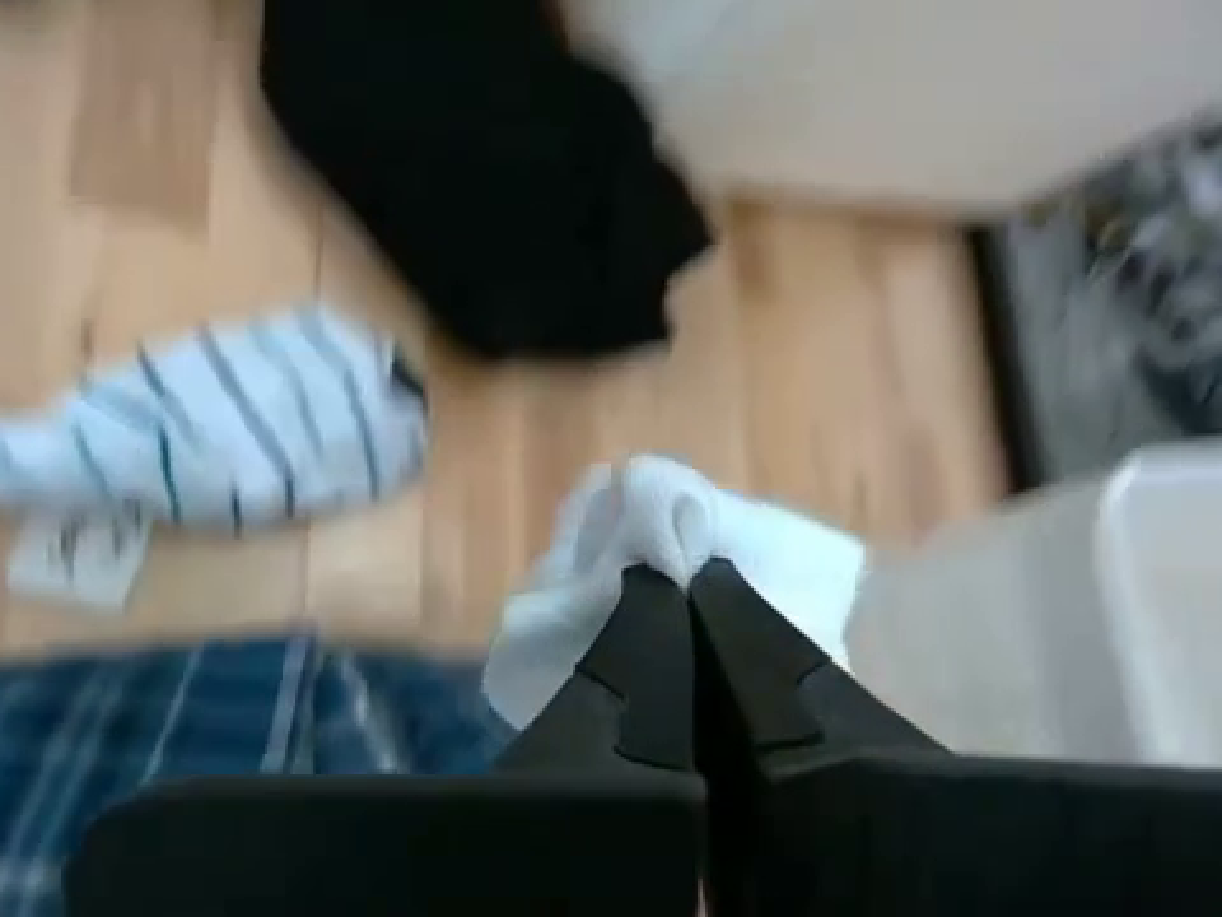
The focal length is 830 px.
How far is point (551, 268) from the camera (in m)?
0.337
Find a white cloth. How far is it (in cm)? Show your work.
Location: (255, 424)
Endpoints: (167, 347), (202, 522)
Apparent size = √((202 - 167)² + (522 - 347)²) = 178 px
Physical size ≈ 5.7 cm
Distance from the camera = focal length × physical size / apparent size = 830 × 5.7 / 178 = 26.6 cm
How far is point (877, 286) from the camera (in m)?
0.527
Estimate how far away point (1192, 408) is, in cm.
242.8
